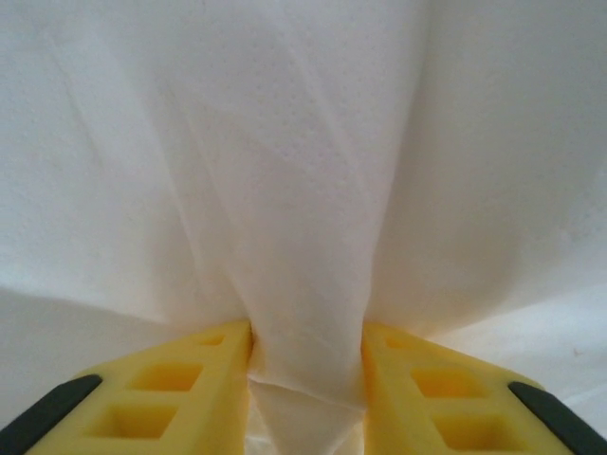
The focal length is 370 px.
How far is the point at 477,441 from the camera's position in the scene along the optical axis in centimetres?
6.0

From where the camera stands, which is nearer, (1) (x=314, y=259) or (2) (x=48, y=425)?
(2) (x=48, y=425)

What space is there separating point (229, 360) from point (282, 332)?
19 mm

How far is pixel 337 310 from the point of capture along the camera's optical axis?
86mm

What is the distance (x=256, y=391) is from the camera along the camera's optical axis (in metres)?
0.091

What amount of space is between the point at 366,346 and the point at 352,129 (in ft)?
0.152

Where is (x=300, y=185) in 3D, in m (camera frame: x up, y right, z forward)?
(0.008, 0.000, 0.076)

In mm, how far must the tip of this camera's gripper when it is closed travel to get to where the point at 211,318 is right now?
25

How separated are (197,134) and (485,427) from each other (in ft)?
0.244

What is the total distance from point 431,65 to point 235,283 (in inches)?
2.51

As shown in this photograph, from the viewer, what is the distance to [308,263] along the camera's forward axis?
8.2 cm

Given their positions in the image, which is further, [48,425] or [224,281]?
[224,281]

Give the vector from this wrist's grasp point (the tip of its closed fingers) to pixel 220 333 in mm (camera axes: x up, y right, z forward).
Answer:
(6, -19, -12)

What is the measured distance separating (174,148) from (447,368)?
0.071m

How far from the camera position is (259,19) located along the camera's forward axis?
6.5 centimetres

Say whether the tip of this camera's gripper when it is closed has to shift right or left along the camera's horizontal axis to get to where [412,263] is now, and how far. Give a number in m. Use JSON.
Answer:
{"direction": "right", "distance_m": 0.025}

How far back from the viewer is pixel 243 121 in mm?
72

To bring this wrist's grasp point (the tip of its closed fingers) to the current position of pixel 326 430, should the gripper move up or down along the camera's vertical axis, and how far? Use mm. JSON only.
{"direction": "down", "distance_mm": 20}

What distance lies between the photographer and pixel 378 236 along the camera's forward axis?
0.284 ft

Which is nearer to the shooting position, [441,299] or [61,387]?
[61,387]

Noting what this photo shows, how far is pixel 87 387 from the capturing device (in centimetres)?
6.1

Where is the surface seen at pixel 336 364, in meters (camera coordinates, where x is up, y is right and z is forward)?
(-0.033, 0.008, 0.087)

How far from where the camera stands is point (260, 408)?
9.2 cm

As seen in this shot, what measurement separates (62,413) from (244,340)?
37 millimetres

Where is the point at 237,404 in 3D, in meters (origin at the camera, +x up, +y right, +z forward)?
(-0.039, -0.014, 0.081)
